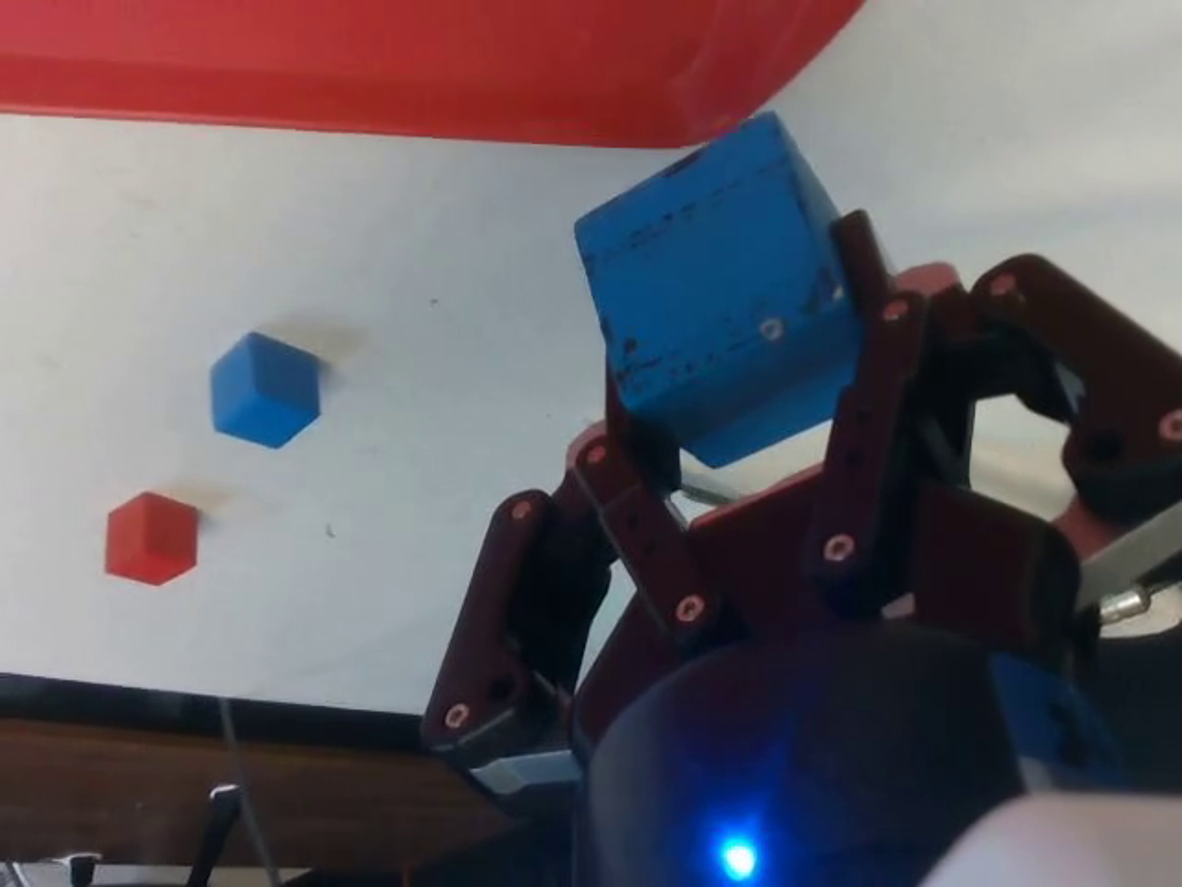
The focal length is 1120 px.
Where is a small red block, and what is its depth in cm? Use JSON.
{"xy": [154, 536], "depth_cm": 50.0}
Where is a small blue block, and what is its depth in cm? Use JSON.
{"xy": [265, 388], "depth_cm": 41.1}
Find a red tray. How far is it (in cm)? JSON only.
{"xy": [409, 63], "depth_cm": 32.4}
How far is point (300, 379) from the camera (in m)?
0.426
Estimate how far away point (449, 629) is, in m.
0.697
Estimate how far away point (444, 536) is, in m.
0.589
